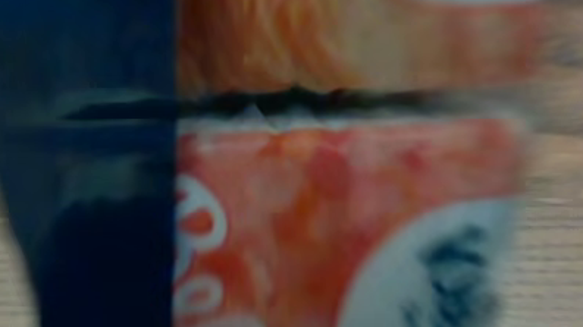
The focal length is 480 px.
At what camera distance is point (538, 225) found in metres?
0.13

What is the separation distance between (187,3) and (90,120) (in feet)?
0.12

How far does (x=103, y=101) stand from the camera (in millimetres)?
113

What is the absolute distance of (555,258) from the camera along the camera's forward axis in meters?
0.13

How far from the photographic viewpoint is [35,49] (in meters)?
0.11

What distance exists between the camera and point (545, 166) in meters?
0.13

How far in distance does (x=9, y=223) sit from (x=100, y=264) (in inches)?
1.04

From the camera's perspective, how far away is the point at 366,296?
130 mm

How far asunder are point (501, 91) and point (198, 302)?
0.307 ft

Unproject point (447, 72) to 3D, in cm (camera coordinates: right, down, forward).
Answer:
(3.6, -2.1, 11.8)

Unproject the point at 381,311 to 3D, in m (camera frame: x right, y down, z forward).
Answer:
(0.024, 0.041, 0.132)

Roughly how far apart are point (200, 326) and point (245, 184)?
4.3 cm

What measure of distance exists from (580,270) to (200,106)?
0.363 ft

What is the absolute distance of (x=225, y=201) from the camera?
12.1 cm

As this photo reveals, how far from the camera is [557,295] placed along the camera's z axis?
13.6 cm

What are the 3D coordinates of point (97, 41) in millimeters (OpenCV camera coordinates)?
(-45, -28, 109)

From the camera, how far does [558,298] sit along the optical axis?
0.446ft

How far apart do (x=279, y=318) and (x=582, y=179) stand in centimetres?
8.6
